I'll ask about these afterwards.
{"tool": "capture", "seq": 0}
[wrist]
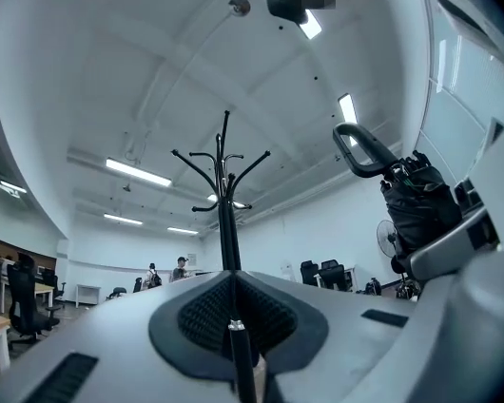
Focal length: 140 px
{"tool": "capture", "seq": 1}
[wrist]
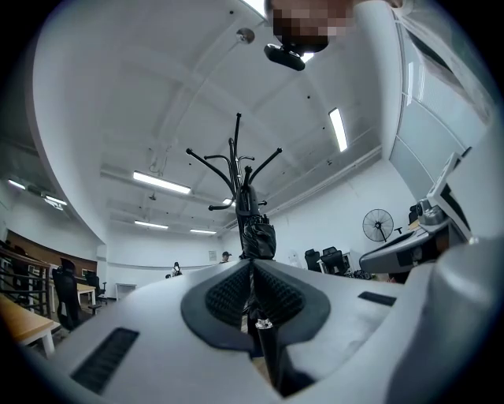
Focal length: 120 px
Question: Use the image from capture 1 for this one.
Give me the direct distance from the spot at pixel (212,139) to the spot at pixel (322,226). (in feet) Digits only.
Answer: 10.4

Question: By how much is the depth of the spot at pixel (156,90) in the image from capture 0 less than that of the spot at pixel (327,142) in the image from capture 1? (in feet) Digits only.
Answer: 2.7

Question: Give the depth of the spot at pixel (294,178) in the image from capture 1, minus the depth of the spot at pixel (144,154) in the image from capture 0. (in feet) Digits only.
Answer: 3.1

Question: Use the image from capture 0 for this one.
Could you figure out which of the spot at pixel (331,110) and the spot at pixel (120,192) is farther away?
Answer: spot at pixel (120,192)

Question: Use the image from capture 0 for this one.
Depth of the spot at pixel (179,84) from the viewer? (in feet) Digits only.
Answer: 4.3

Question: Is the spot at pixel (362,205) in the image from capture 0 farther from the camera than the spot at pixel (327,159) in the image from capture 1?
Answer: Yep

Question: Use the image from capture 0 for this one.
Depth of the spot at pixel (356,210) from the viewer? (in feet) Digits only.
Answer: 9.6

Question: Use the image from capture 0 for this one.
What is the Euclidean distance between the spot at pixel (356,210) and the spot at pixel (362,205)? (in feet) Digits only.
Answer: 0.6

